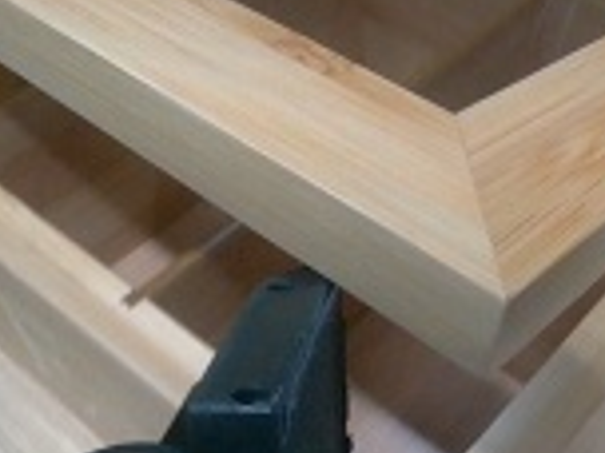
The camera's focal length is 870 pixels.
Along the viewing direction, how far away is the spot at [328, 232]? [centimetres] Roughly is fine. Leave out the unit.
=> 9
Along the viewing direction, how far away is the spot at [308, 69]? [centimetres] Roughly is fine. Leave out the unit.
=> 11
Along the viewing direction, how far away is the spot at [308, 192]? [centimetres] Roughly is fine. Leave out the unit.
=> 9
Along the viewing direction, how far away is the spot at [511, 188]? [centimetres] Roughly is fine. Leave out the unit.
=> 9
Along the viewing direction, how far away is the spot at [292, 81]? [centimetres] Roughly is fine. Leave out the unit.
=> 11
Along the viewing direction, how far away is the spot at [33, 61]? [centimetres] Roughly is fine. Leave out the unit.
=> 13
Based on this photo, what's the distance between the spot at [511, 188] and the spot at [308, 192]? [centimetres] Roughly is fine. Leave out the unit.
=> 2
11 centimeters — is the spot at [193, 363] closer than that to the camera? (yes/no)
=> no
